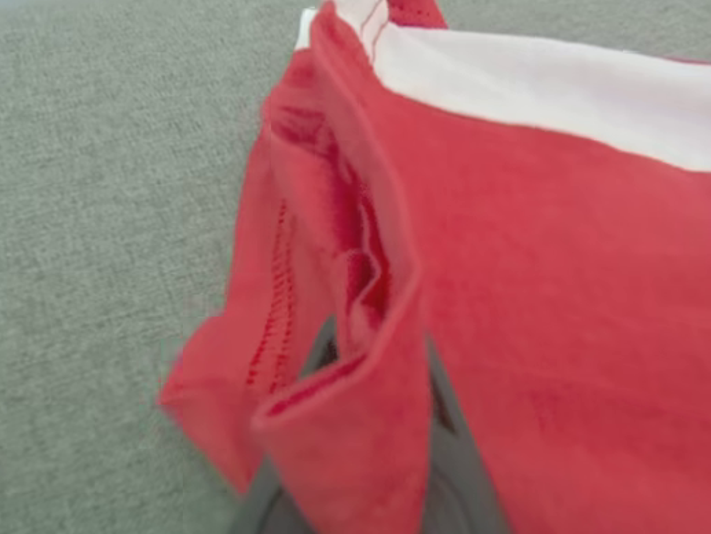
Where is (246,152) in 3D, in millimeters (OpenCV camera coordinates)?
(-27, -28, 166)

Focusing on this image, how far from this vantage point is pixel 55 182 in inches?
5.93

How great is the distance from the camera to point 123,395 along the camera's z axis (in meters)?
0.12

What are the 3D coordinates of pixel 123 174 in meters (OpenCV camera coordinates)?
(-0.054, -0.021, 0.155)

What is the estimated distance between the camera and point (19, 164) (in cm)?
15.3

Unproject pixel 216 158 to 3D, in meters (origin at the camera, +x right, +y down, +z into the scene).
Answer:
(-0.034, -0.026, 0.163)

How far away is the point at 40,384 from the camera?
118 millimetres

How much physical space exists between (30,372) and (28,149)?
0.06m

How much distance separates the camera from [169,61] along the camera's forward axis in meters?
0.19

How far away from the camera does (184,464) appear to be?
113 mm

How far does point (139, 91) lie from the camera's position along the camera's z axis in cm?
17.9

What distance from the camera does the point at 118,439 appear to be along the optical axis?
11.3 cm

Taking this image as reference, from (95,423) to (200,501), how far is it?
0.078 ft

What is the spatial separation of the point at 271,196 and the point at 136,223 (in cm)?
3.0

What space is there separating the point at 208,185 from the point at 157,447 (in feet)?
0.22

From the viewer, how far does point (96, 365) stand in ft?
0.40
